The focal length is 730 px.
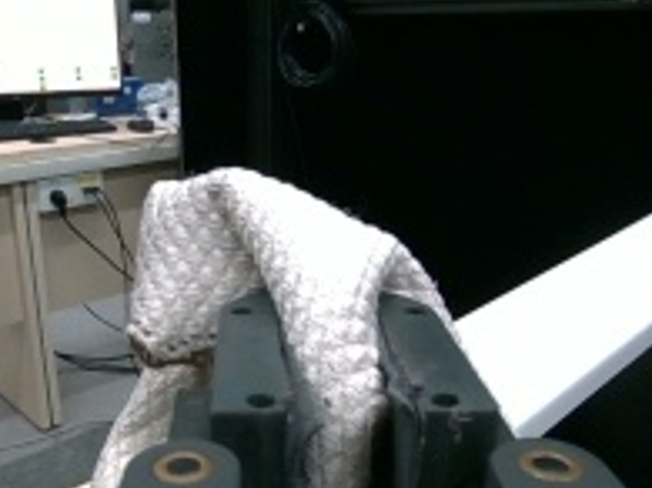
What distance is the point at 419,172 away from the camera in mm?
1488

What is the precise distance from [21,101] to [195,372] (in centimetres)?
213.1

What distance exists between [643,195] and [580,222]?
112mm

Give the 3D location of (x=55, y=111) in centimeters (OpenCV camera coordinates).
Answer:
(-80.5, -39.0, 212.3)

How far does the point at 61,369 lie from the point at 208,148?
988 millimetres

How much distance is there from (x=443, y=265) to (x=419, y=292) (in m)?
1.383

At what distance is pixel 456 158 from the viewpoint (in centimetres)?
143.2

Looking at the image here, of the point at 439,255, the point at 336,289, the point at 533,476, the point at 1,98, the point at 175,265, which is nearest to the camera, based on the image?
the point at 533,476

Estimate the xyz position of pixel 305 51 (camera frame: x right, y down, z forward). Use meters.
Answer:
(-0.047, -0.404, 1.574)

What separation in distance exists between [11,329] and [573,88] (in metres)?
1.483

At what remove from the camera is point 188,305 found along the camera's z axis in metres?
0.120

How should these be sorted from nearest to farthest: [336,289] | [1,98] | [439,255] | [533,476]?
[533,476] < [336,289] < [439,255] < [1,98]

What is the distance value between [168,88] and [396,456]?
2.160m

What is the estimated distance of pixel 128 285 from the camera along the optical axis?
194.8 cm

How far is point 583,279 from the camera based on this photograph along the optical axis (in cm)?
21.5

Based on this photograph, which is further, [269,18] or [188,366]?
[269,18]

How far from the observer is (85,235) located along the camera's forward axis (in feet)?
5.926

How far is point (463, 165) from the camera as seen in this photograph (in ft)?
4.666

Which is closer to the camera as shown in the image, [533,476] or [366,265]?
[533,476]

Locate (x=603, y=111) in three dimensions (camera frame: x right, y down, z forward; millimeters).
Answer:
(446, -211, 1237)

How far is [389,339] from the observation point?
3.67 inches

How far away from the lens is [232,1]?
1585 millimetres

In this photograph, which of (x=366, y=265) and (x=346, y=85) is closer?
(x=366, y=265)
